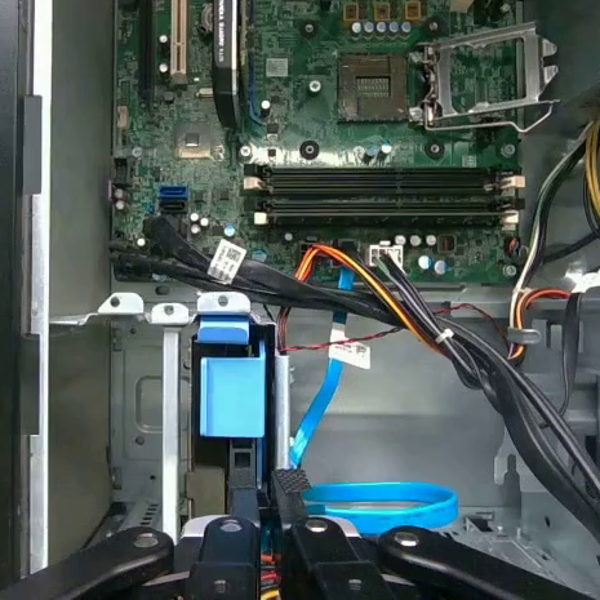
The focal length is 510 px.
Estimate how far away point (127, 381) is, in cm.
32.5
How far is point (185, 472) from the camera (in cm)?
17.3
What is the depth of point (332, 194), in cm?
29.9
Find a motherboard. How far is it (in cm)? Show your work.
Position in the image: (274, 129)
Edges: (114, 132), (518, 132)
Size in pixels = 518 − 114 = 404 px
True size ≈ 24.2 cm
Distance = focal length × true size ÷ size in pixels = 510 × 24.2 ÷ 404 = 30.5 cm
